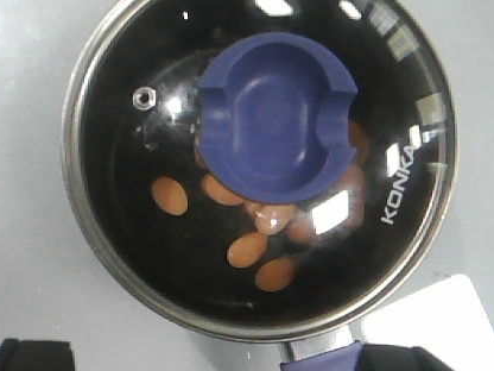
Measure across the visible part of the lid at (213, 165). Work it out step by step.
True size ≈ 17.4 cm
Opposite edges: (64, 165), (454, 165)
Size in the image = 454 - 64 = 390 px
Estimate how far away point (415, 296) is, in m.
0.351
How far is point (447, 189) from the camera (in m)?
0.266
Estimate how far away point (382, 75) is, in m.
0.273
